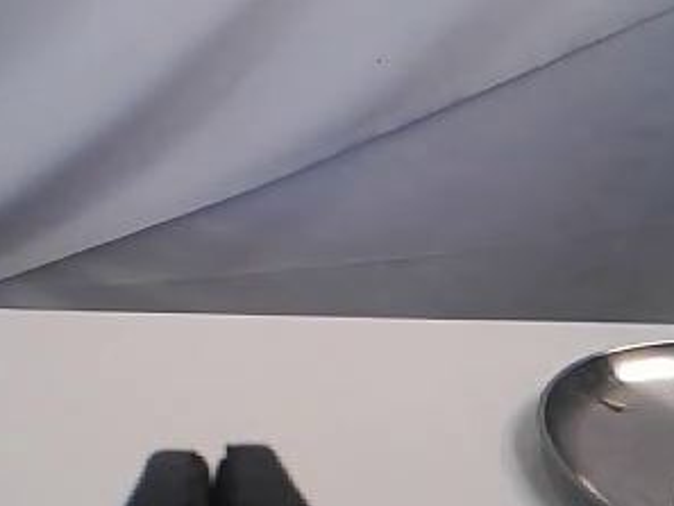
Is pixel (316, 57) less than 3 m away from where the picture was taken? yes
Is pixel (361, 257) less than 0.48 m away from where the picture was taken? no
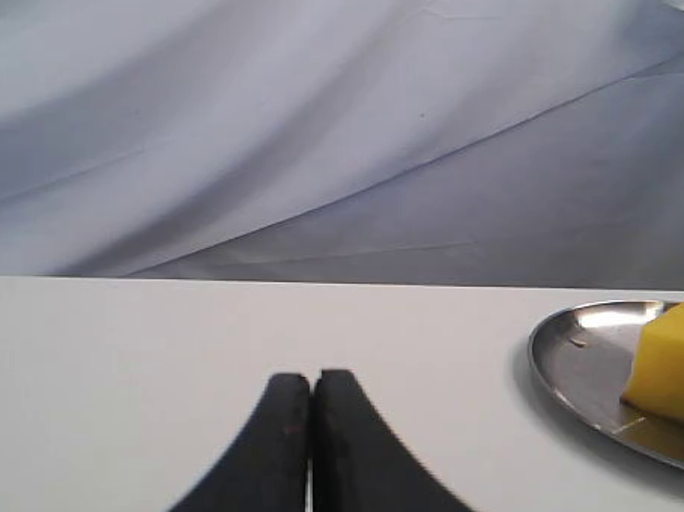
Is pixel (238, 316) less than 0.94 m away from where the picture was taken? yes
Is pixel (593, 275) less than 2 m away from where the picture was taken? yes
